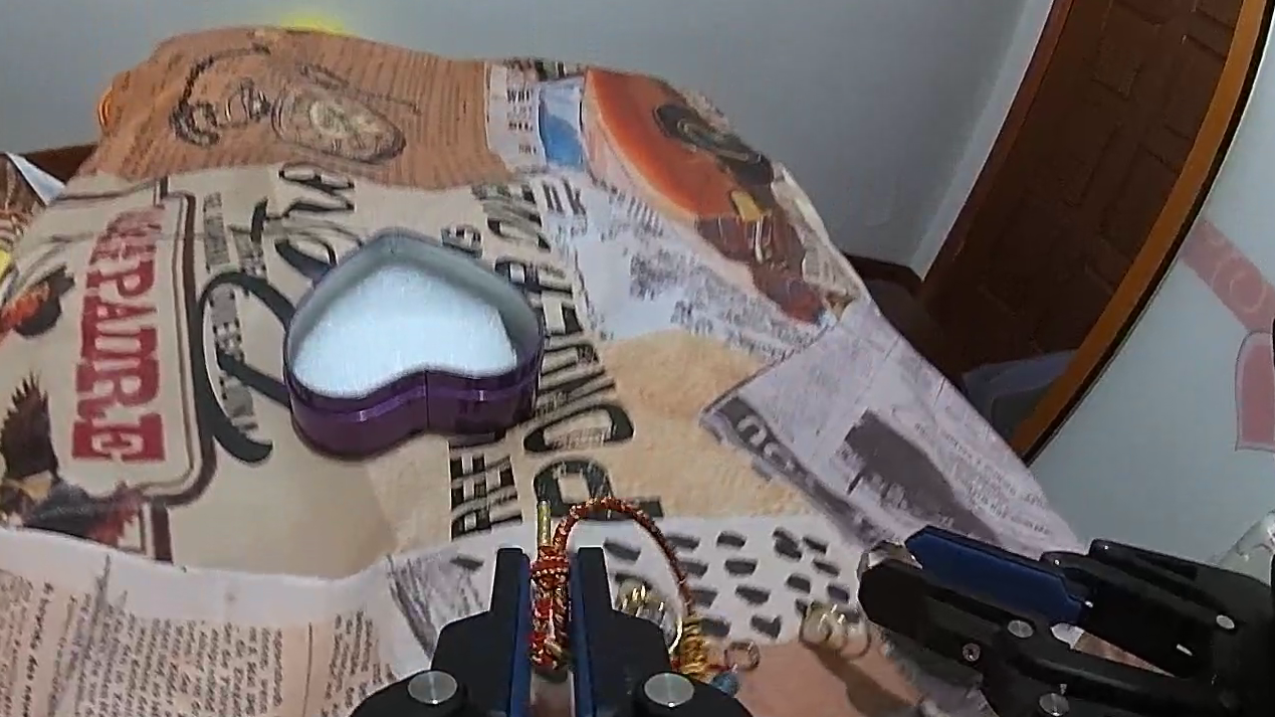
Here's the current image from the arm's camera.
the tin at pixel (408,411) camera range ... 23 cm
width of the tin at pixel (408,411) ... 10 cm
